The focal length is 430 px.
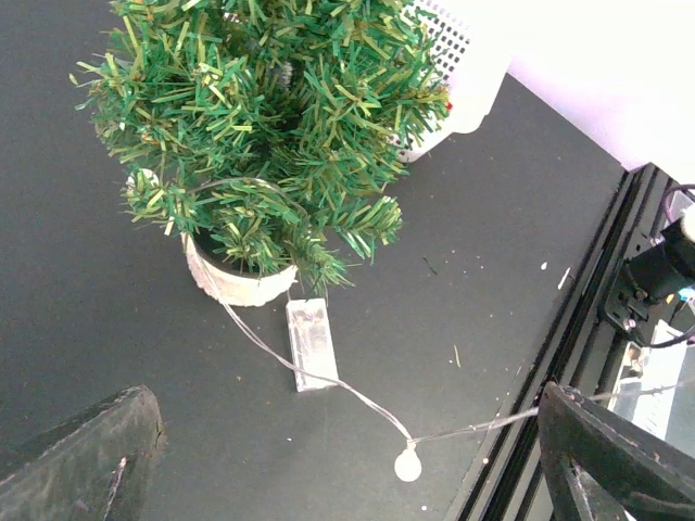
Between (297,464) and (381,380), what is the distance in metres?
0.103

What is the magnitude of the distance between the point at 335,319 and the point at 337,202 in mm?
195

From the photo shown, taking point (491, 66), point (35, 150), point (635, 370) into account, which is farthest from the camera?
point (491, 66)

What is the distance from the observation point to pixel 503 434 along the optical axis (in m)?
0.401

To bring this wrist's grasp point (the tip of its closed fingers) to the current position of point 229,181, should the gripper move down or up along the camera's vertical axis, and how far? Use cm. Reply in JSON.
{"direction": "up", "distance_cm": 7.1}

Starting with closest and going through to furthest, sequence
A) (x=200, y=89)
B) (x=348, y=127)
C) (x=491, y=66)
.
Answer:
(x=200, y=89), (x=348, y=127), (x=491, y=66)

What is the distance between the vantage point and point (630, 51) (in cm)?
68.0

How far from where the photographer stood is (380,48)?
0.193 meters

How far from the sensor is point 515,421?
0.412m

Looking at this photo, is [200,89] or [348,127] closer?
[200,89]

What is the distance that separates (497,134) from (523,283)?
0.838ft

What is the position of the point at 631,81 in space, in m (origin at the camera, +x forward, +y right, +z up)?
(0.704, 0.471, 0.303)

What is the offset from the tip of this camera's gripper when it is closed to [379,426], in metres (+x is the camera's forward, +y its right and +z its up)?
(0.268, 0.026, -0.106)

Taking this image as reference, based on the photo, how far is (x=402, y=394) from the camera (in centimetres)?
38.5

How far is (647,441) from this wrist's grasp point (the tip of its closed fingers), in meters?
0.055

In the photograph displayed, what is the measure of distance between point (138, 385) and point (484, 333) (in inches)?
12.96

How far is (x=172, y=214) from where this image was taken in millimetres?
206

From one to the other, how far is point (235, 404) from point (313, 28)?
0.271m

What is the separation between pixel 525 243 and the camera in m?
0.538

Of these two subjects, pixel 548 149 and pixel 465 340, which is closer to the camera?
pixel 465 340

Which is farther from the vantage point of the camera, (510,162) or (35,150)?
(510,162)

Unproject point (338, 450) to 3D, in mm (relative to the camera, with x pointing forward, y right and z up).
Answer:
(343, -8, -151)

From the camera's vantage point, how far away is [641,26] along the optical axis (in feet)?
2.152

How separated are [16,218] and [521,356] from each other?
1.604 feet

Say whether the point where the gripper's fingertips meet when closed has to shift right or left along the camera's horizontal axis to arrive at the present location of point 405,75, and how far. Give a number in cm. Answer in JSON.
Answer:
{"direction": "right", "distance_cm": 2.5}

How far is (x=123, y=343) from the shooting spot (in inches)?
13.00

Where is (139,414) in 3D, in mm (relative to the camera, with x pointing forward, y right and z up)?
(87, -43, -31)
